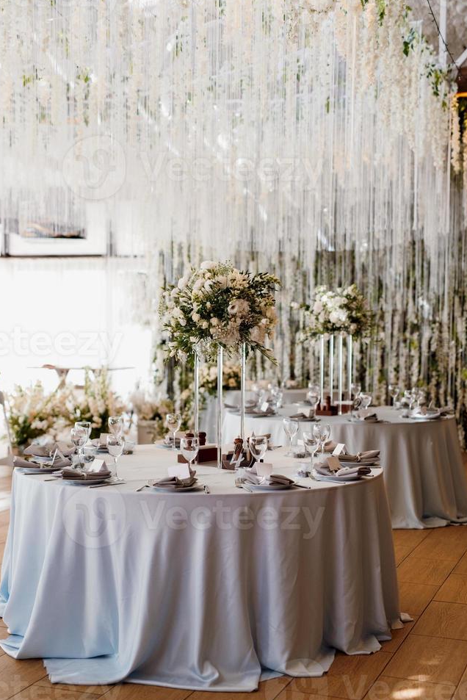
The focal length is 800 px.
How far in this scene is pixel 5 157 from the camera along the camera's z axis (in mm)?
7822

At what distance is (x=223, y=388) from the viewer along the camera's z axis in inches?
331

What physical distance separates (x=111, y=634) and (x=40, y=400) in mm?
4952

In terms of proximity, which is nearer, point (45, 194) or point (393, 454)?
point (393, 454)

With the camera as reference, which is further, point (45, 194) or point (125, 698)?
point (45, 194)

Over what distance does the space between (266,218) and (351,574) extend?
17.4ft

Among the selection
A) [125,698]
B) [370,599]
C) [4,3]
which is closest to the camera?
[125,698]

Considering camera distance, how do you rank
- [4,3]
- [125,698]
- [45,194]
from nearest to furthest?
[125,698]
[4,3]
[45,194]

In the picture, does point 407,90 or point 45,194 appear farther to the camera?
point 45,194

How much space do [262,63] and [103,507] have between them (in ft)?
11.6

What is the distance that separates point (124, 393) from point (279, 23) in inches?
320

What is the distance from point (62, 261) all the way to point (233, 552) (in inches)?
424

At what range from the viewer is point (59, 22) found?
484cm

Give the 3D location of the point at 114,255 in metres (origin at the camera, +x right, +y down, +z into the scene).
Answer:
(-1.64, -1.30, 11.04)

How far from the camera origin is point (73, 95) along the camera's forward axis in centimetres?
660

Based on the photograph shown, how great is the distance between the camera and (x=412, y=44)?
20.6 feet

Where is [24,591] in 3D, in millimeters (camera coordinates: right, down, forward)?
(-866, 1001, 3312)

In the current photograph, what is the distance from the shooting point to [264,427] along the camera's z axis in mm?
5725

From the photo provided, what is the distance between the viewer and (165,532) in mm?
2947

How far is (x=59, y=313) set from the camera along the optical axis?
522 inches

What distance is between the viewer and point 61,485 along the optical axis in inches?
125

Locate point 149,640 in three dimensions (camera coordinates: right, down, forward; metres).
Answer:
(-0.31, 1.07, 2.95)

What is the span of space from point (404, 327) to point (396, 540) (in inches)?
178
